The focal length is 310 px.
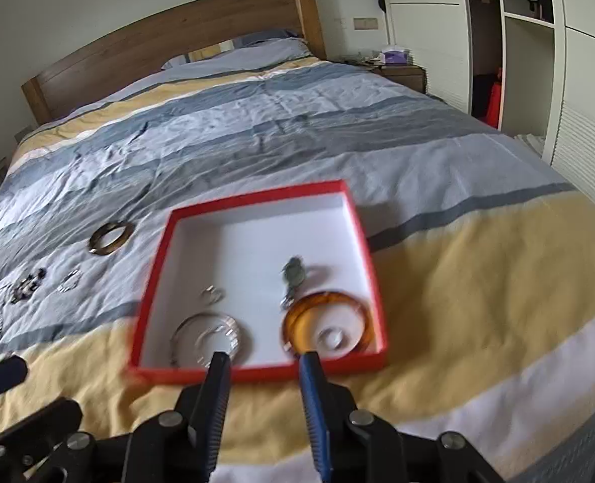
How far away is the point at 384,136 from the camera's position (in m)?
0.512

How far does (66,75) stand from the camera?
1281 mm

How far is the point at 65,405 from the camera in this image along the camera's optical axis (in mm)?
89

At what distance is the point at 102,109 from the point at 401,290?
1.549m

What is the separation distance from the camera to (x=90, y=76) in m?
1.347

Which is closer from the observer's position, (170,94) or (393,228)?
(393,228)

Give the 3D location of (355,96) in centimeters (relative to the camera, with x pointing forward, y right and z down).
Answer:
(75.1, 16.1, -38.7)

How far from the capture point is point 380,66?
153.9 cm

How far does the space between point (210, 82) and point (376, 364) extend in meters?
1.361

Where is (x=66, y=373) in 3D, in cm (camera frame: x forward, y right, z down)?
(22.9, -23.5, 13.0)

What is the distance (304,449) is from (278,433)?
0.022 meters

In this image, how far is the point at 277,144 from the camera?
21.52 inches

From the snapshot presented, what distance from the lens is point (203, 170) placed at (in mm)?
512

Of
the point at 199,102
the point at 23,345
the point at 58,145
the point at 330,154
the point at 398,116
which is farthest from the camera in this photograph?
the point at 58,145

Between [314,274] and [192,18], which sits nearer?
[314,274]

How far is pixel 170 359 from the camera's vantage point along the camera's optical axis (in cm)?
24.5

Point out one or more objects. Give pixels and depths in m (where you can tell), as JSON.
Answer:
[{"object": "bedside table", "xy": [401, 72], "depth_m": 1.509}, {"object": "dark beaded bracelet", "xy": [27, 286]}, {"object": "red box", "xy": [358, 228], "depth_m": 0.288}, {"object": "orange bangle", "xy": [295, 316]}, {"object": "clear bracelet", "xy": [215, 339]}, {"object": "brown bangle", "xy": [112, 238]}]

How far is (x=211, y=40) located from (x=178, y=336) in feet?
5.782
